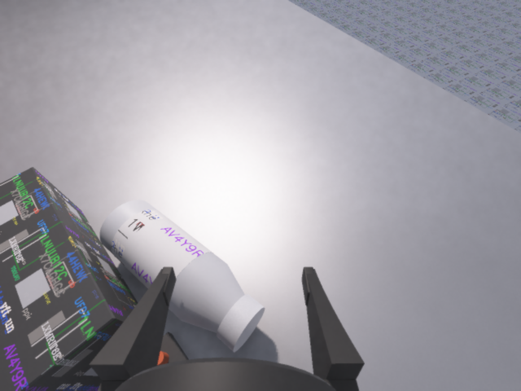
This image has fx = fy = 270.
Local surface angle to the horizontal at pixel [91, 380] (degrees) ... 90°
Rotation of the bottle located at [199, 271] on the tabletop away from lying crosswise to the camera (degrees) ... 38°
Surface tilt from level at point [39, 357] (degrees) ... 0°
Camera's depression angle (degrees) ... 54°
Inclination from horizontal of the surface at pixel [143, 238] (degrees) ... 4°
